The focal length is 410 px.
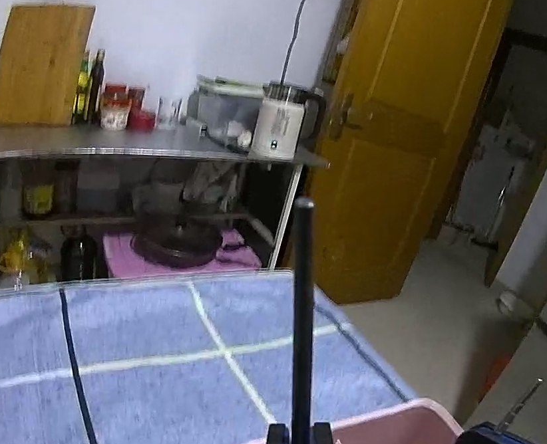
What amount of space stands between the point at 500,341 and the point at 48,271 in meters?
2.33

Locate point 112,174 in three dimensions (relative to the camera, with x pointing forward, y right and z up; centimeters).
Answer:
(139.5, -57.2, 19.5)

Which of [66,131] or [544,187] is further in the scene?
[544,187]

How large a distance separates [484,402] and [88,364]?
3.863 feet

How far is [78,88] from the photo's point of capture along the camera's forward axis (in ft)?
4.18

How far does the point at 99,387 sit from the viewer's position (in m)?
0.34

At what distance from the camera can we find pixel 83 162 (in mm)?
1333

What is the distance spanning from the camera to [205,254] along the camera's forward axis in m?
1.35

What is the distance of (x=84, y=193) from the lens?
4.475 feet

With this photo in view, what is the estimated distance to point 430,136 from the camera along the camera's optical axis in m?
1.73

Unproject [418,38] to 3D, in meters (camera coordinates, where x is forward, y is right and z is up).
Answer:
(1.452, 0.546, 0.767)

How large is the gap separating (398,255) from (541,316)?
108.0 cm

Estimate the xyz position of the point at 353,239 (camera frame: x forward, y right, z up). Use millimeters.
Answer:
(1793, 352, -73)

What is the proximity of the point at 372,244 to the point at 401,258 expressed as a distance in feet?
0.88

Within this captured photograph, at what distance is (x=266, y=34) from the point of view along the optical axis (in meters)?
1.57

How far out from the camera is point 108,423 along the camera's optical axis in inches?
12.15

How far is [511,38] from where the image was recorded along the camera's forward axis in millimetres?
2753

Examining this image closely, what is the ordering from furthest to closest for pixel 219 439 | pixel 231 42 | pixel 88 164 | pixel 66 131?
pixel 231 42, pixel 88 164, pixel 66 131, pixel 219 439

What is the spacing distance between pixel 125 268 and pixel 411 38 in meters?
1.34

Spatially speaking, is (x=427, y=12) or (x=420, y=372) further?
(x=420, y=372)

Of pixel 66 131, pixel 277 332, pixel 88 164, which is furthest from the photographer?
pixel 88 164

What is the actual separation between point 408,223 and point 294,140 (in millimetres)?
897

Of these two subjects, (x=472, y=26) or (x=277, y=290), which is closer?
(x=277, y=290)
